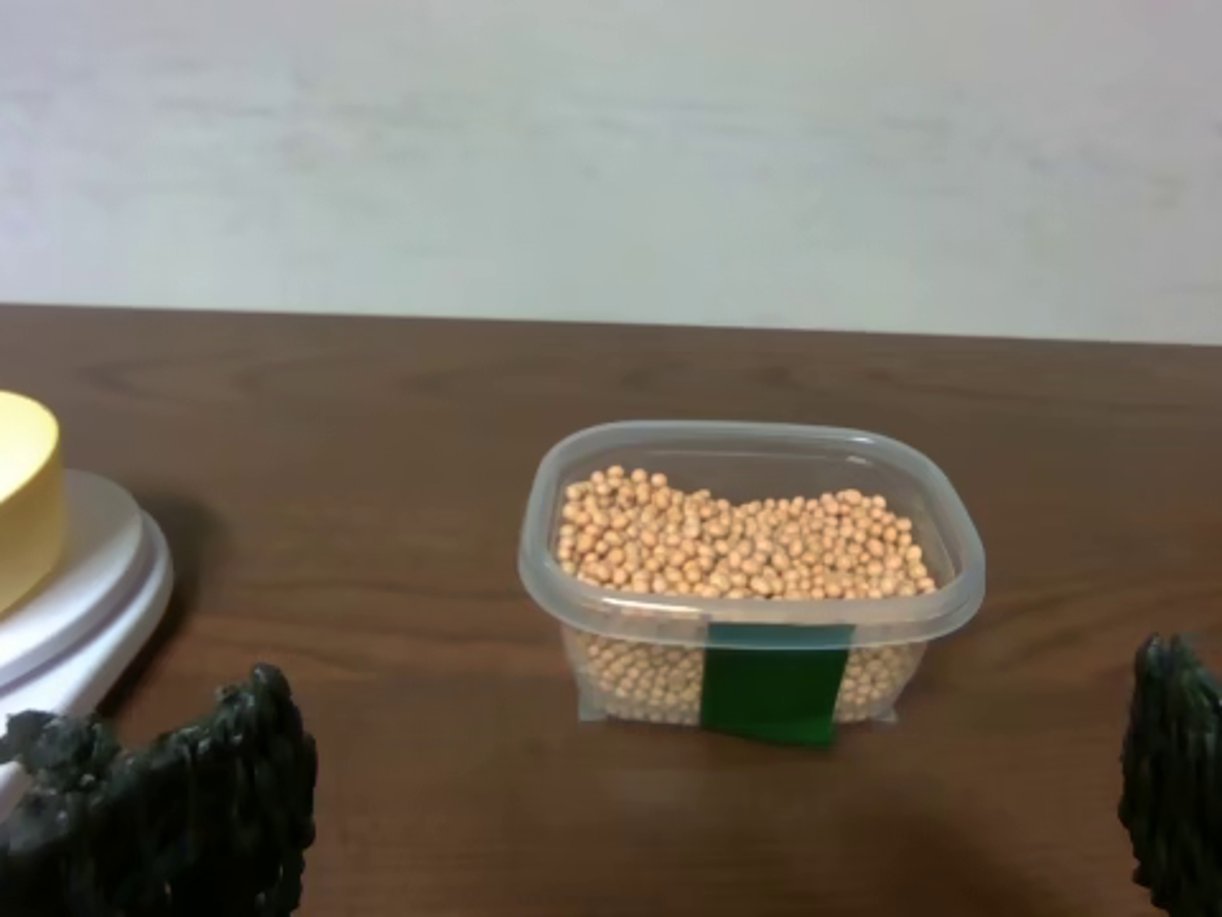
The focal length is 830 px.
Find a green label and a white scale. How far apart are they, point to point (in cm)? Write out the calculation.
Green label: pixel (767, 686), depth ≈ 27.9 cm
White scale: pixel (49, 653), depth ≈ 27.8 cm
Offset in the image plane ≈ 24.4 cm
Depth offset = 27.9 - 27.8 = 0.1 cm
Distance = √(offset in the image plane² + depth offset²) = √(24.4² + 0.1²) = 24.4 cm
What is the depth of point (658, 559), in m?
0.300
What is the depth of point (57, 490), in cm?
29.1
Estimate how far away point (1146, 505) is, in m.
0.448
